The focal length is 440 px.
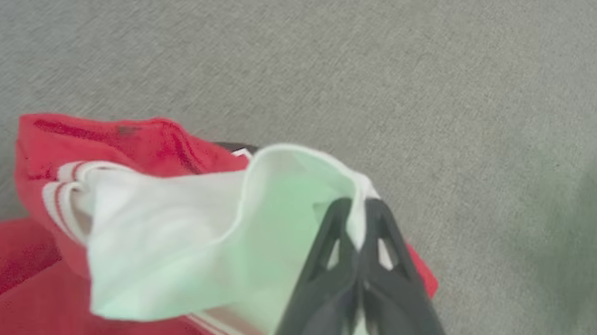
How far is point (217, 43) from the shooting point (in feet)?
0.87

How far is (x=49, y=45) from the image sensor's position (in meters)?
0.25

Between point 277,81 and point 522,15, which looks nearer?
point 277,81

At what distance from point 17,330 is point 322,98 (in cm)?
18.2

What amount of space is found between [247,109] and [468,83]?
0.16 meters

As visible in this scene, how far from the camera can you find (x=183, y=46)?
26.1cm

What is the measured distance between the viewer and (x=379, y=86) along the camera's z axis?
285 millimetres

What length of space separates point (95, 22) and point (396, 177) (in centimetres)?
18.8

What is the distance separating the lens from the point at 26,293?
187 millimetres

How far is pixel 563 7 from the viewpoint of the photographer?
38.4 centimetres

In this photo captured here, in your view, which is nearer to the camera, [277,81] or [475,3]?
[277,81]

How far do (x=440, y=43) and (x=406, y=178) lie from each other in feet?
0.38

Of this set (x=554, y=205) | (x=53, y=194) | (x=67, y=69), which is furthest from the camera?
(x=554, y=205)

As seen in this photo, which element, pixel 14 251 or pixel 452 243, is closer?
pixel 14 251

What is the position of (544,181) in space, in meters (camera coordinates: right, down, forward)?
(0.180, 0.011, 0.305)

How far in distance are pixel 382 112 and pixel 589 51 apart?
9.67 inches

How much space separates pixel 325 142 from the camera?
0.850 ft

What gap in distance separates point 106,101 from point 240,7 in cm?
9.8

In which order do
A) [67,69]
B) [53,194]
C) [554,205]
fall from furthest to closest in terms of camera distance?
[554,205] → [67,69] → [53,194]

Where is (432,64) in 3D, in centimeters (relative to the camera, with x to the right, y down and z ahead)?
(9.5, -7.4, 30.6)

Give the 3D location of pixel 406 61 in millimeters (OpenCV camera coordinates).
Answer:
(74, -73, 299)

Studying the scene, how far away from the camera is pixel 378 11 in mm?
309

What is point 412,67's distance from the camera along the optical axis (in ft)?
0.98
